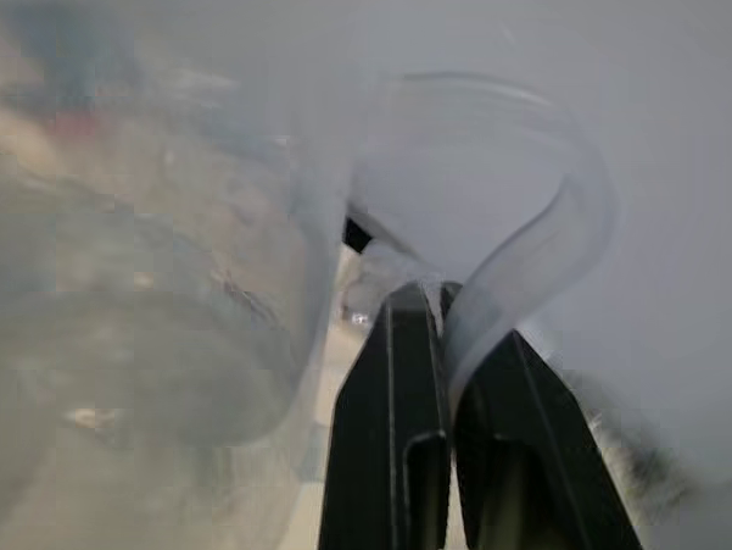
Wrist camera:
The camera is separated from the spot at 348,400 by 6.6 centimeters.
The camera is separated from the spot at 346,415 by 6.4 centimeters.
The camera is separated from the spot at 518,383 by 6.7 centimeters.
The camera is separated from the spot at 569,422 by 6.4 centimeters.
The camera is separated from the spot at 396,390 by 6.5 centimeters.
The camera is separated from the spot at 446,382 by 7.1 centimeters.
The range from the camera to the spot at 486,405 is 6.5 centimeters.
The segment joining the spot at 396,390 and the spot at 446,382 has a length of 1.0 centimeters.
